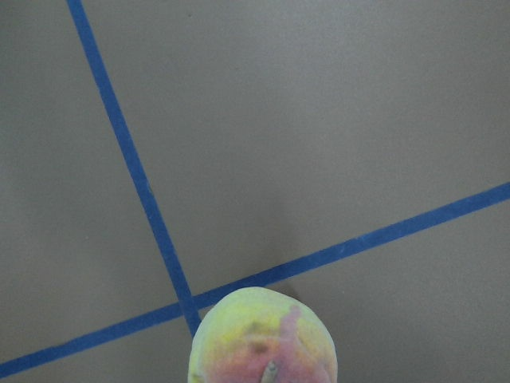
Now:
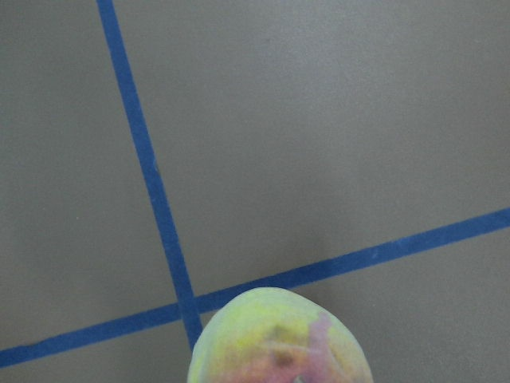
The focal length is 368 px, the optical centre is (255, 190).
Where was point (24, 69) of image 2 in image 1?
[26, 110]
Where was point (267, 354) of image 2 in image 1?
[247, 345]
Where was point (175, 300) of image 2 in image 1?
[176, 300]
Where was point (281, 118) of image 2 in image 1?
[254, 137]
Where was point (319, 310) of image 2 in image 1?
[291, 304]
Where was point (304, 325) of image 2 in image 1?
[276, 319]
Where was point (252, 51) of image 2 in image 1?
[223, 78]
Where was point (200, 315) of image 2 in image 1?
[198, 311]
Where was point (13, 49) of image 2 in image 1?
[14, 92]
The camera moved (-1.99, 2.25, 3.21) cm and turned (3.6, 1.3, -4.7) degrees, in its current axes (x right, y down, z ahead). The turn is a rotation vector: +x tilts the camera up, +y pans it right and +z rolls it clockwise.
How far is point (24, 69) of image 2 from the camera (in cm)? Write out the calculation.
In image 1: (26, 110)
Lens distortion: small
Corrected for the turn = (26, 110) rotated by (-3.6, -1.3, 4.7) degrees = (24, 114)
Disparity in y = 114 − 69 = 45 px
Pixels from centre = 114 − 190 = -76 px
Depth = (focal length × move down − pixels from centre × move ahead) / disparity = (368 × 2.25 − (-76) × 3.21) / 45 = (828 − (-243.96)) / 45 = 1071.96 / 45 = 23.8 cm
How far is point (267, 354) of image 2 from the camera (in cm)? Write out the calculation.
In image 1: (247, 345)
Lens distortion: small
Corrected for the turn = (247, 345) rotated by (-3.6, -1.3, 4.7) degrees = (224, 372)
Disparity in x = 224 − 267 = -43 px
Pixels from centre = 224 − 255 = -31 px
Depth = (focal length × move right − pixels from centre × move ahead) / disparity = (368 × (-1.99) − (-31) × 3.21) / (-43) = (-732.32 − (-99.51)) / (-43) = -632.81 / (-43) = 14.7 cm
